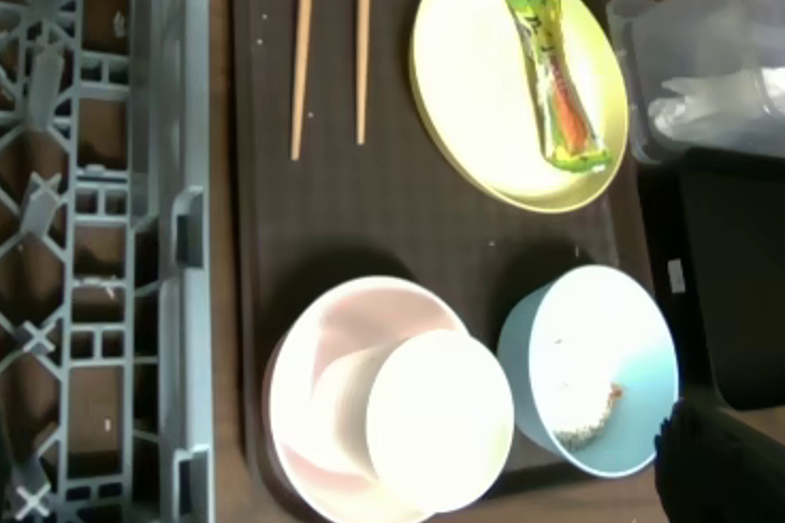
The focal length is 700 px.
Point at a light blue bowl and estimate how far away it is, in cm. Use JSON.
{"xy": [594, 306], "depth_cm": 44.0}
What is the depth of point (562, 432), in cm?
43.2
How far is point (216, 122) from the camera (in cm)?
38.1
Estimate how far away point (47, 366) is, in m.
0.31
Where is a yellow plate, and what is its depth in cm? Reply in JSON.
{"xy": [470, 88], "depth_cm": 46.7}
